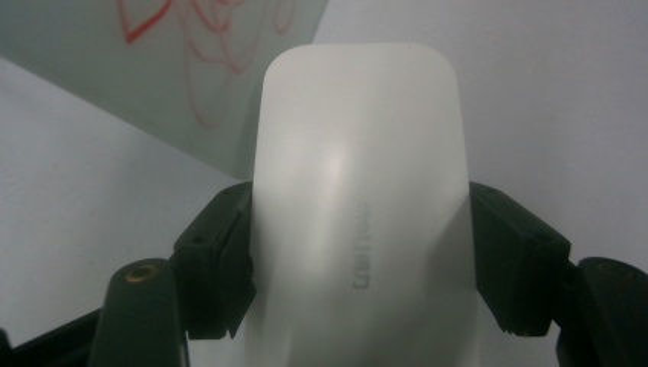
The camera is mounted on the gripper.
The scene depth at the surface at (546, 77) is 13.3 cm.
The scene depth at the surface at (404, 234) is 7.9 cm.
Between the surface at (266, 168) and the surface at (421, 34), the one lying at greater depth is the surface at (421, 34).
